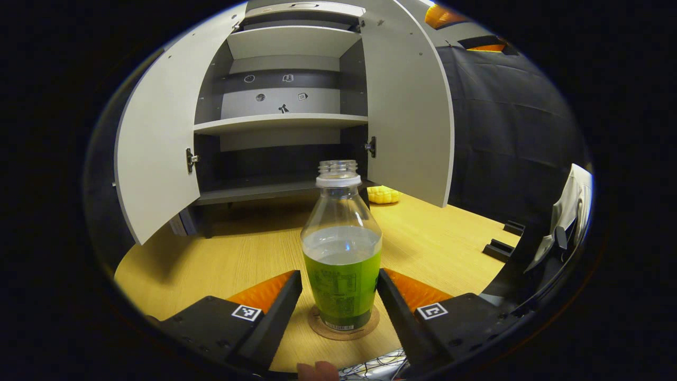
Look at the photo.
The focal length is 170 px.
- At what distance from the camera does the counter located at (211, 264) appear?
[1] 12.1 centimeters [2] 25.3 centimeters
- 2
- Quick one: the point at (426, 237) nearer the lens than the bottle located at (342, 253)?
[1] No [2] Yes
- 1
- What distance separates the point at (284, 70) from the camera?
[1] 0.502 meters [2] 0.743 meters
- 1
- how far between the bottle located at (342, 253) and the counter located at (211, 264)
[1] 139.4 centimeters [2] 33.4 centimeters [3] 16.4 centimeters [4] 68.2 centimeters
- 2
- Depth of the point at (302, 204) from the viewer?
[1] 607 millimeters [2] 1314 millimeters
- 1
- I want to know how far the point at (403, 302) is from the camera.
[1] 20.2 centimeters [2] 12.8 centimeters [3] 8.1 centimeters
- 3
